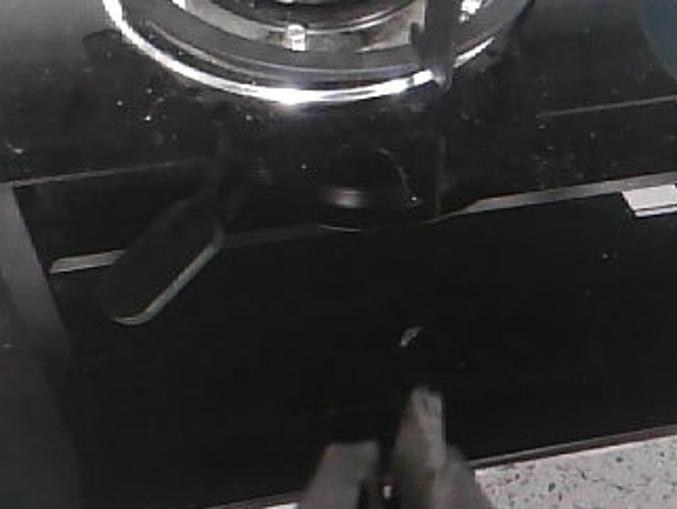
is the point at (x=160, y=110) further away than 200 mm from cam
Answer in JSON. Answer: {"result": true}
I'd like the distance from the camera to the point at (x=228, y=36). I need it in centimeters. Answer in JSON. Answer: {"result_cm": 39.0}
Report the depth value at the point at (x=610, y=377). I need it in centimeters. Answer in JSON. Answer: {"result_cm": 31.4}
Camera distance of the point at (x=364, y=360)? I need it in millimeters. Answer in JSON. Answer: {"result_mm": 319}
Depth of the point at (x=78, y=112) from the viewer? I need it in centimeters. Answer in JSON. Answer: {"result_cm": 38.9}
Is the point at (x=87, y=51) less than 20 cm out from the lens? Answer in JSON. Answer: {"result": false}
